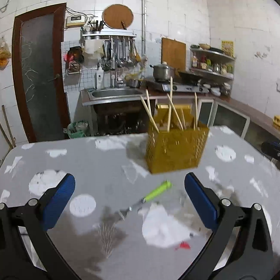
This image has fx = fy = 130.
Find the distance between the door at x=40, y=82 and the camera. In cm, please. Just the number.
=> 105.6
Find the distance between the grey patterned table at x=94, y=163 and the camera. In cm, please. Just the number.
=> 36.2
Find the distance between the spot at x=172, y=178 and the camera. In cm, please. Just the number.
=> 33.6
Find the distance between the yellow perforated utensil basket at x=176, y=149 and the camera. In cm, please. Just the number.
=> 32.3
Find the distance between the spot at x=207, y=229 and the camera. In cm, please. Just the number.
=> 20.6
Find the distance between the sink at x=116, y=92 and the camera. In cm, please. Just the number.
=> 116.5
